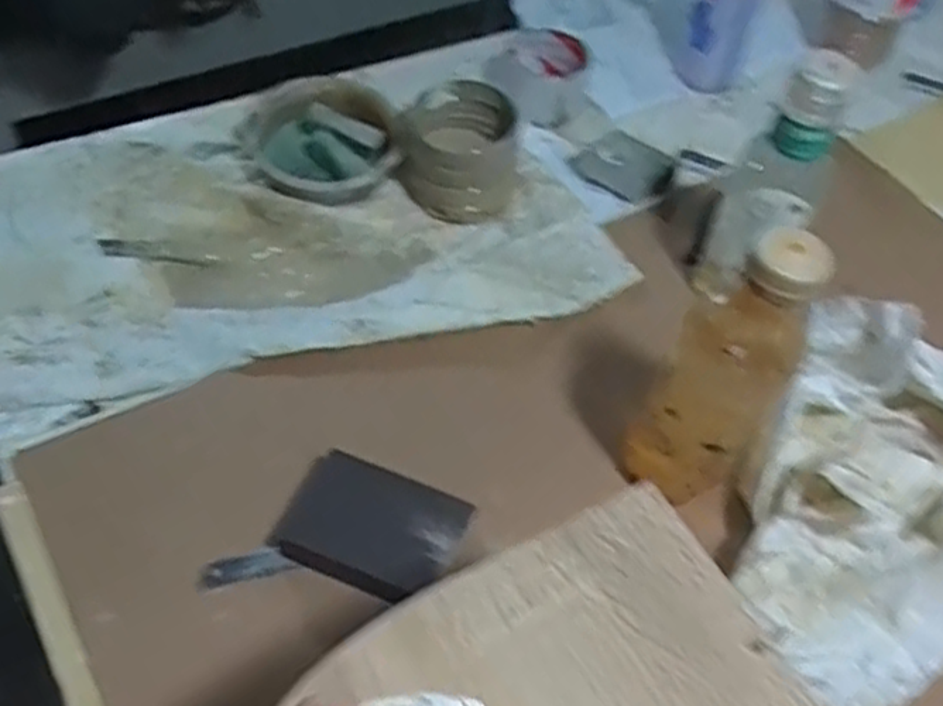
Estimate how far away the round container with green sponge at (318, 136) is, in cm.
78.4
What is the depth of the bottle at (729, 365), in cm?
53.2
